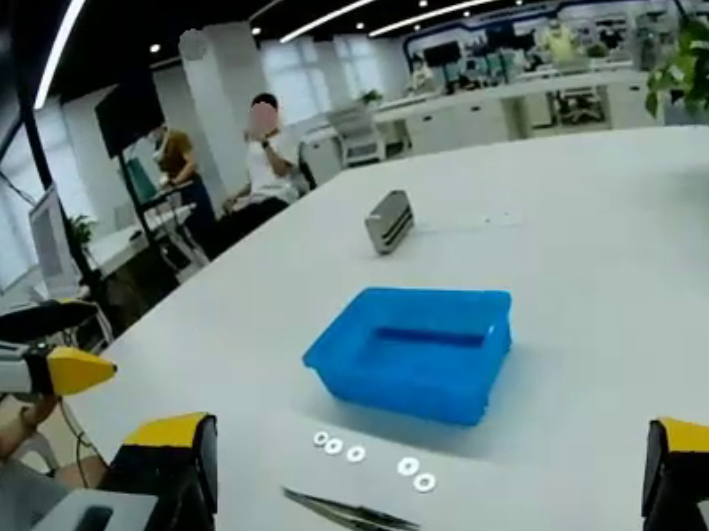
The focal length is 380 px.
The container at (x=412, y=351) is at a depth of 0.375 meters.
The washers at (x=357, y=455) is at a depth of 0.289 meters.
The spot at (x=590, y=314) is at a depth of 0.318 meters.
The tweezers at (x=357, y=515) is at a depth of 0.236 meters.
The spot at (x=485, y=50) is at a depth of 4.810 meters.
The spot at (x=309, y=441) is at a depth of 0.321 meters.
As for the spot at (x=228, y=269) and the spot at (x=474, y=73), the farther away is the spot at (x=474, y=73).
